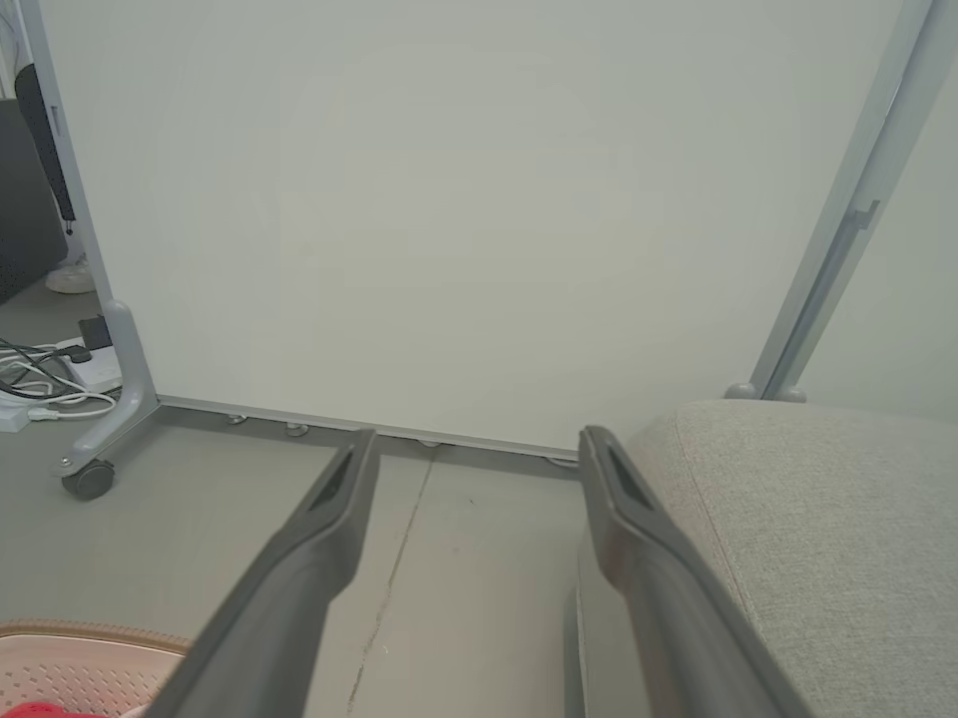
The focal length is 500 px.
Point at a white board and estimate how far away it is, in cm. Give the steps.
Location: (456, 207)
Opposite edges: (94, 224), (813, 224)
Size in pixels = 813 − 94 = 719 px
True size ≈ 92.4 cm
Distance from the camera = focal length × true size ÷ size in pixels = 500 × 92.4 ÷ 719 = 64.3 cm
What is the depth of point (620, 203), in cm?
59.6
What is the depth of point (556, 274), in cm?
64.7
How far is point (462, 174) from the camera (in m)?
0.59
